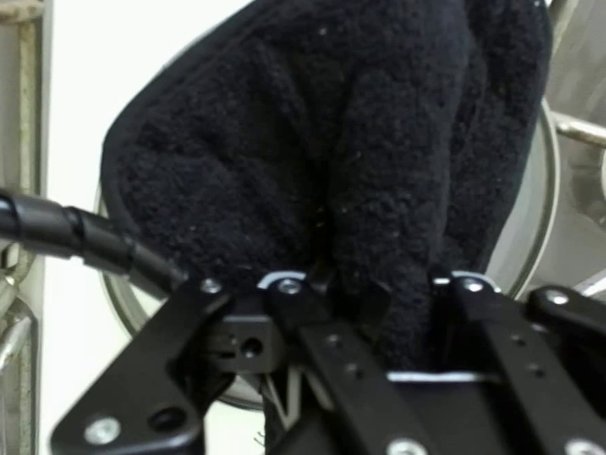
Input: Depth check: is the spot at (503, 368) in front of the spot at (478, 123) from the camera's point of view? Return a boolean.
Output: True
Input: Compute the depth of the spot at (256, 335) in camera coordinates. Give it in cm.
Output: It's about 11.5 centimeters away.
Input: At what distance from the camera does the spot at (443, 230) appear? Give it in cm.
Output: 14.1 centimeters from the camera.
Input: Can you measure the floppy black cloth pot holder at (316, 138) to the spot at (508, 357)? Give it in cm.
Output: Approximately 7.2 centimeters.
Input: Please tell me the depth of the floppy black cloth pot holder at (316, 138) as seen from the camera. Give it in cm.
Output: That's 13.9 centimeters.
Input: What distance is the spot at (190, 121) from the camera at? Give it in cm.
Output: The camera is 13.7 centimeters from the spot at (190, 121).
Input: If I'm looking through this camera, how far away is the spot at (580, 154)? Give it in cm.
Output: Looks like 23.9 centimeters.
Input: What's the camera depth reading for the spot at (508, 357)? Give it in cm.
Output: Roughly 10.2 centimeters from the viewpoint.
